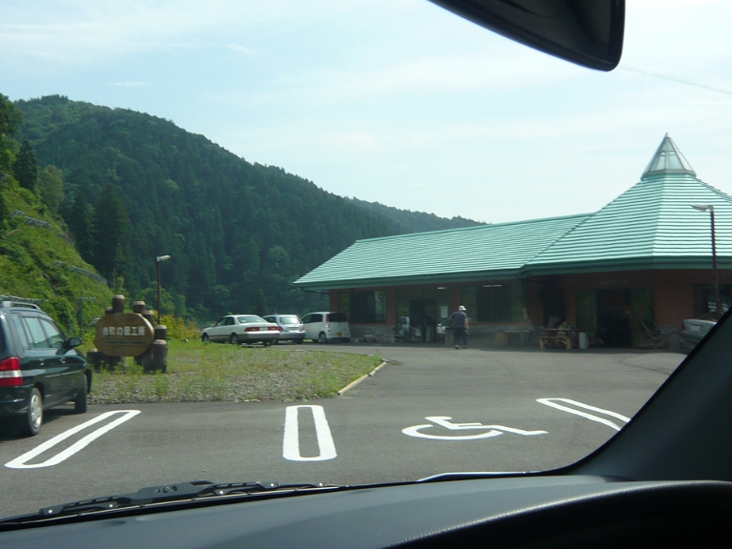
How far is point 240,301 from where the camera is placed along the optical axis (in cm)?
339

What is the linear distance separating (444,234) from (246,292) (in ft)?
3.17

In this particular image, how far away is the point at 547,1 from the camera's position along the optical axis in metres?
2.04

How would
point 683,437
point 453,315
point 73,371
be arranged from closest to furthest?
1. point 683,437
2. point 453,315
3. point 73,371

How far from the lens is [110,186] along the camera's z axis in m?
2.91

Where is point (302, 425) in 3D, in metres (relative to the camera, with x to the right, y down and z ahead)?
(-0.49, 1.16, 5.75)

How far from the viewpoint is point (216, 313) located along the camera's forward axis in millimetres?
3269

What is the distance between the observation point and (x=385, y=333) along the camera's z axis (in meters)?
6.25

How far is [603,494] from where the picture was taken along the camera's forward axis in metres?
2.11

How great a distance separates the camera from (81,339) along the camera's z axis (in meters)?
5.15

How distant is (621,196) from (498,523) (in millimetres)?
1387

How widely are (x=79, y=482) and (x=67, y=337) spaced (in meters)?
1.25

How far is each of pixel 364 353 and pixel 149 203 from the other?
18.9 ft

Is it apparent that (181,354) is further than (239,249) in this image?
Yes

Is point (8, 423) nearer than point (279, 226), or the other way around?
point (279, 226)

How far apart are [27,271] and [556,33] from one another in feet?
7.56

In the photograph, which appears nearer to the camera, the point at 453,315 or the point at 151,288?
the point at 151,288

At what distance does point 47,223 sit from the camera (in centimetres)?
297

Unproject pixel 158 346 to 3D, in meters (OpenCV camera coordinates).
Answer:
(-2.89, 1.00, 10.30)

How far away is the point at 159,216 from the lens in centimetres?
307

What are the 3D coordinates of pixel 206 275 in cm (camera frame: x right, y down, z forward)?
(-69, 1, 319)

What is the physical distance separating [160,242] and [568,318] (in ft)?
5.65

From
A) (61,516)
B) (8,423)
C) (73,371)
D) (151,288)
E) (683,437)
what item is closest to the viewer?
(61,516)
